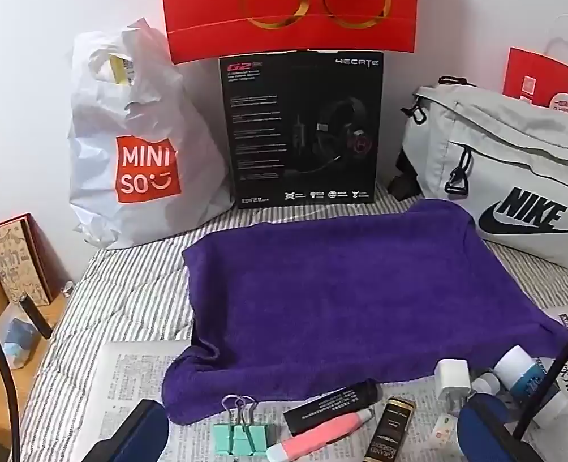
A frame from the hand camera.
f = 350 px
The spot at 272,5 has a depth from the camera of 0.36 meters.
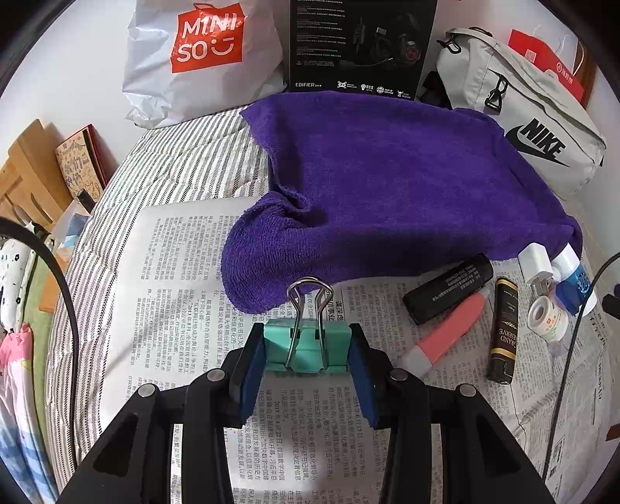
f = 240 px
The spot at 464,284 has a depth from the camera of 0.13 meters.
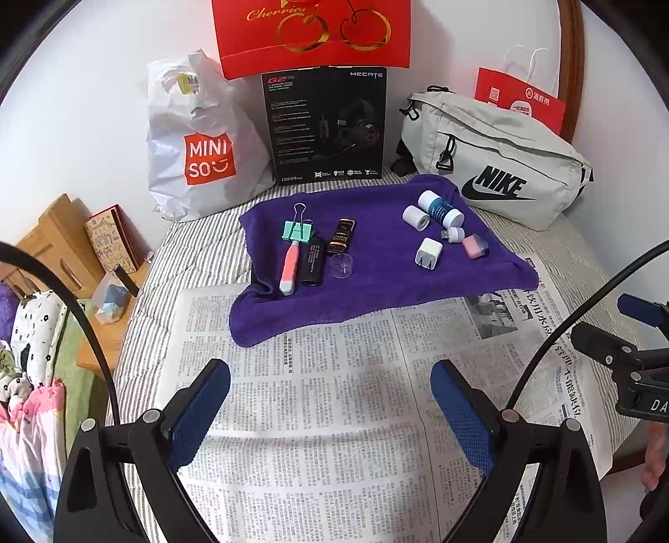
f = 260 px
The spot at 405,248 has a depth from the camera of 0.34 meters.
